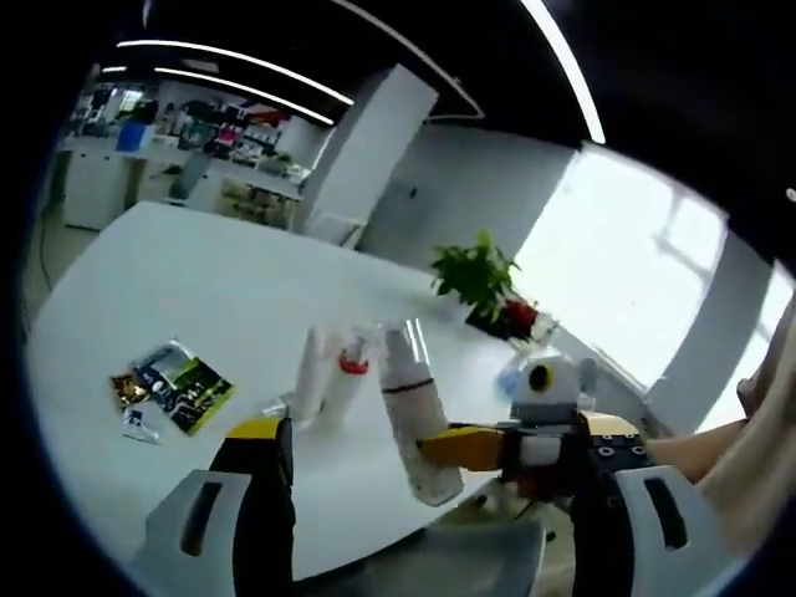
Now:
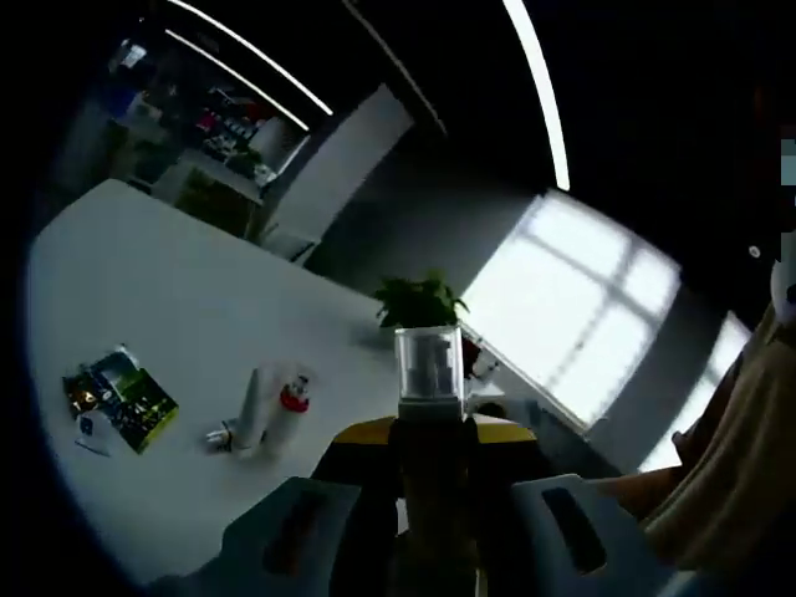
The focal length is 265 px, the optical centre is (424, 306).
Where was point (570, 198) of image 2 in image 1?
[607, 150]
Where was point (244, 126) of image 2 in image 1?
[266, 132]
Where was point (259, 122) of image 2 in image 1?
[281, 125]
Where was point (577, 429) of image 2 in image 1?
[637, 391]
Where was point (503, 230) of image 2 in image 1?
[546, 191]
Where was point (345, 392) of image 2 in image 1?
hidden
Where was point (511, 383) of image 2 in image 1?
[570, 346]
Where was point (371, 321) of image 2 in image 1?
[426, 292]
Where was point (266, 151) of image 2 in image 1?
[295, 150]
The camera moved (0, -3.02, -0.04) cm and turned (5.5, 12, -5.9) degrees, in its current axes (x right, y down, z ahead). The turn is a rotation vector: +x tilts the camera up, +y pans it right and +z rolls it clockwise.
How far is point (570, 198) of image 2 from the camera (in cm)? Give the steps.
Match in image 1: (607, 150)
Lens distortion: too large to triangulate
Depth ≈ 230.0 cm
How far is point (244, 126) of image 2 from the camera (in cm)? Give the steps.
Match in image 1: (266, 132)
Lens distortion: too large to triangulate
Depth ≈ 351.0 cm
